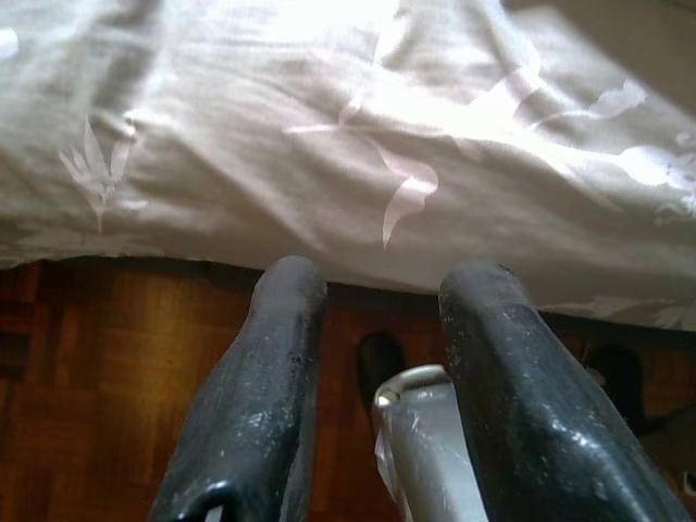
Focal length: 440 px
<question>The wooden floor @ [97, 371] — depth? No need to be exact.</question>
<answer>68 cm</answer>
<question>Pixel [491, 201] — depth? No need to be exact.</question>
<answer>21 cm</answer>
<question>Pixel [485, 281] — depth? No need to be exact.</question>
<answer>8 cm</answer>
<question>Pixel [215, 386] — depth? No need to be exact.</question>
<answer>6 cm</answer>
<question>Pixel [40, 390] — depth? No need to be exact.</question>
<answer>68 cm</answer>
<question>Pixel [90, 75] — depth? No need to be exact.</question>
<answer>22 cm</answer>
